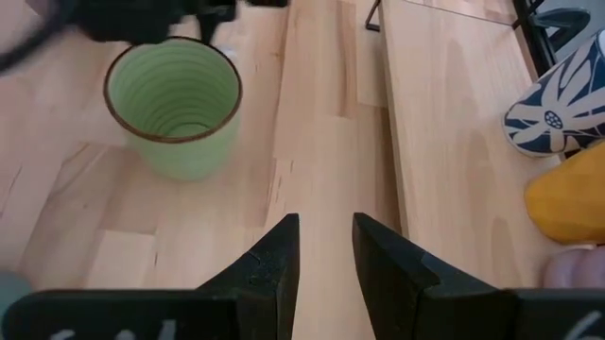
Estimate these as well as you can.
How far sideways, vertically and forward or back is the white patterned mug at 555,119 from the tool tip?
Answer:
Right by 22.5 centimetres, up by 0.2 centimetres, forward by 18.6 centimetres.
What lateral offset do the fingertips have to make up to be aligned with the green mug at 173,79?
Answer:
Left by 11.5 centimetres.
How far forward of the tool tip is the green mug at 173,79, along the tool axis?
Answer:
About 16.7 centimetres.
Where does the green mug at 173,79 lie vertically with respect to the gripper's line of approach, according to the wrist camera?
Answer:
Up by 3.8 centimetres.
